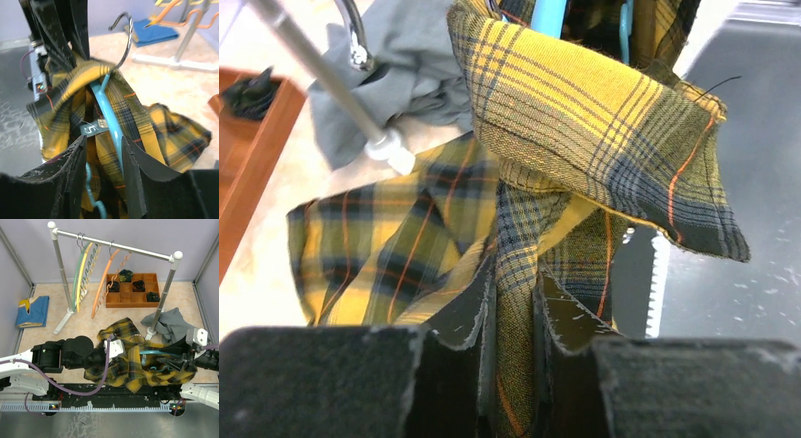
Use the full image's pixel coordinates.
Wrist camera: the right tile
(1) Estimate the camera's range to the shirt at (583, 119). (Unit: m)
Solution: 0.10 m.
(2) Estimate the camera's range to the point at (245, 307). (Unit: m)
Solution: 0.51 m.
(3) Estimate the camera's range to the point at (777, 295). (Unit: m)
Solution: 0.44 m.
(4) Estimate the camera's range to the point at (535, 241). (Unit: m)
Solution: 0.11 m.
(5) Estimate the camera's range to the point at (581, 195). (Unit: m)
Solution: 0.11 m.
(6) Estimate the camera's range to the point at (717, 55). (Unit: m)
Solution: 0.56 m.
